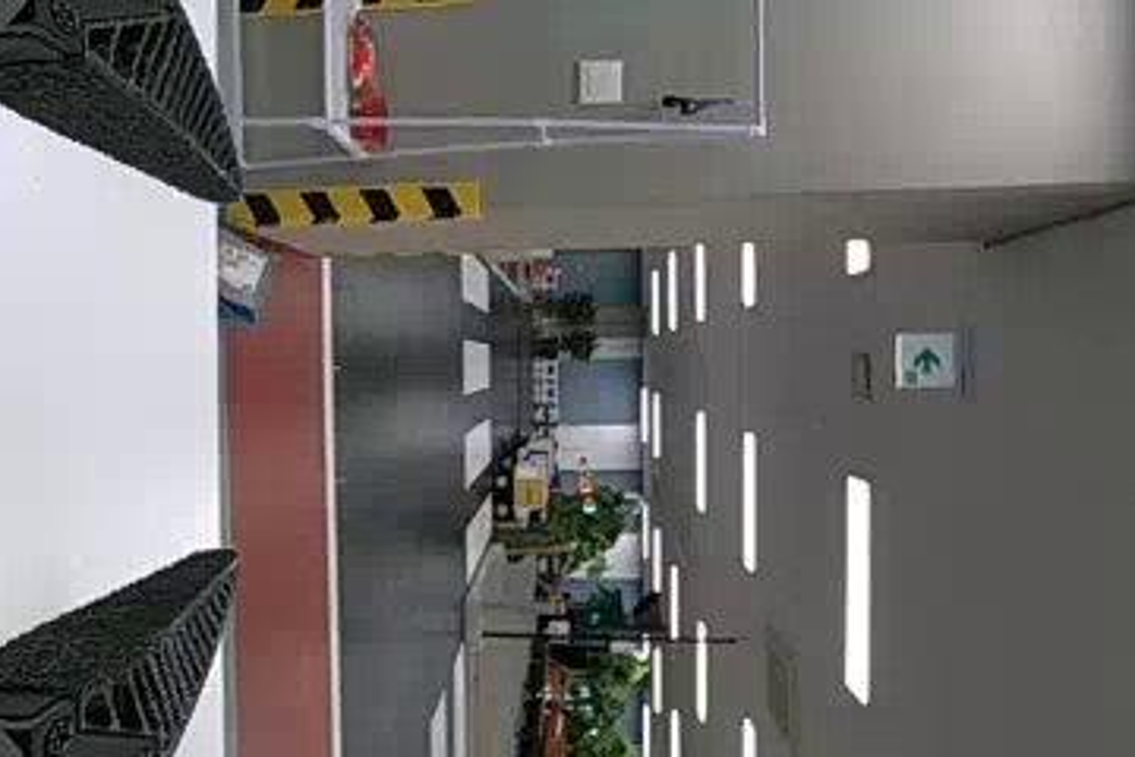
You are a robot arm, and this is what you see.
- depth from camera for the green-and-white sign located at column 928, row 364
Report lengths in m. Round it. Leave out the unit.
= 2.80
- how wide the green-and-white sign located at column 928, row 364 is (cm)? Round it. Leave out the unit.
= 22
